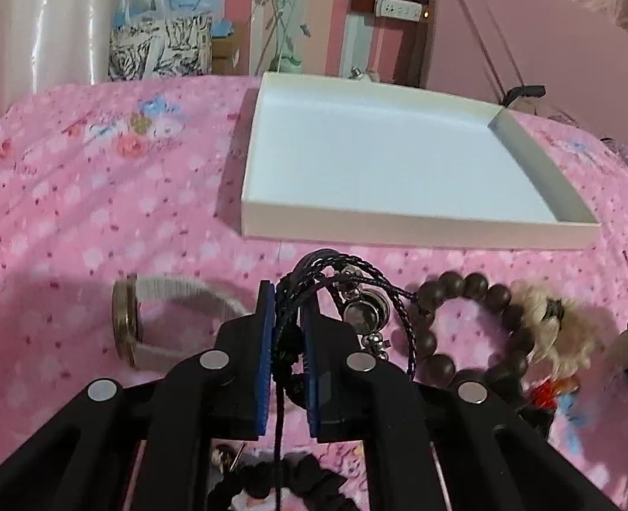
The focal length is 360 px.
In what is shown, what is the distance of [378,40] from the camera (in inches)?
38.49

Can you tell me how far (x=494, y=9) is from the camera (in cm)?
81.3

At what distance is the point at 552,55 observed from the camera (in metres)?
0.913

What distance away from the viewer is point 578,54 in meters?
0.912

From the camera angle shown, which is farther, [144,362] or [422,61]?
[422,61]

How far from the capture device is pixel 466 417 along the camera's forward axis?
2.42 inches

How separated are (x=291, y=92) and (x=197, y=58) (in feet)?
1.174

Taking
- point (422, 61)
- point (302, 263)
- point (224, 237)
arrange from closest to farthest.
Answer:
point (302, 263), point (224, 237), point (422, 61)

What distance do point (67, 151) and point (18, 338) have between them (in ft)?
0.638

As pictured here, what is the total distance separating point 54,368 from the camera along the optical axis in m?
0.157

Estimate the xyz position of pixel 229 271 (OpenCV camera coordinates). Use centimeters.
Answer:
(-5.4, 1.1, 22.7)

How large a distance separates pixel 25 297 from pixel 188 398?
0.194 metres

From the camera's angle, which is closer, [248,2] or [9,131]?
[9,131]

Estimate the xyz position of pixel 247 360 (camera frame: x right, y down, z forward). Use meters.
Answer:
(-0.015, 0.024, 0.079)

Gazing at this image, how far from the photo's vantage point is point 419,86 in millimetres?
1029

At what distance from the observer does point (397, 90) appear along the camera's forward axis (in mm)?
403

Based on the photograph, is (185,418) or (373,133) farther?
(373,133)

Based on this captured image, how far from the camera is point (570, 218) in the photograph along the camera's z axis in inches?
11.88

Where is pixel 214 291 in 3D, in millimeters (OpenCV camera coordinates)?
(-55, 21, 195)

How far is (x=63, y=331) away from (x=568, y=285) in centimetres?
37.4

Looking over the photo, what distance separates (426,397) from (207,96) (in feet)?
1.329

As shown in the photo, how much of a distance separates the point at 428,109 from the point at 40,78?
58.3cm

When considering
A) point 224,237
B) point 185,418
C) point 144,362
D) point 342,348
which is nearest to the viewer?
point 185,418
